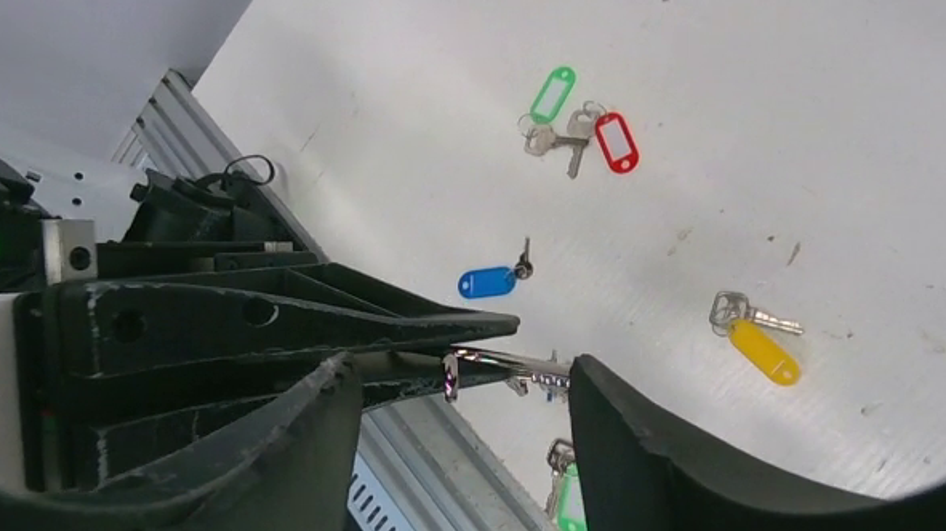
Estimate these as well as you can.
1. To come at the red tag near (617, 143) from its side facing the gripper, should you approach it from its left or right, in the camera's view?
left
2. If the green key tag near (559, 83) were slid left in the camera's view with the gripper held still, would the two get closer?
yes
